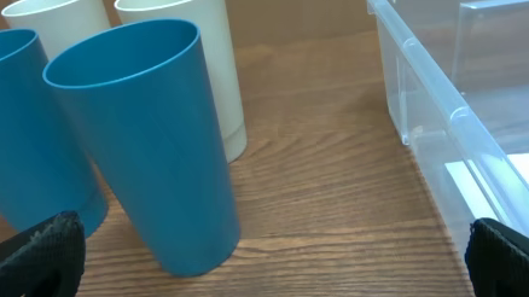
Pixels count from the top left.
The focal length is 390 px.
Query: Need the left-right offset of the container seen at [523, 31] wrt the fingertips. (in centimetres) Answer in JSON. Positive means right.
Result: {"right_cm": 23.8}
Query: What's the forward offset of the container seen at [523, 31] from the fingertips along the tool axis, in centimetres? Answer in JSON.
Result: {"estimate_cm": 29.7}
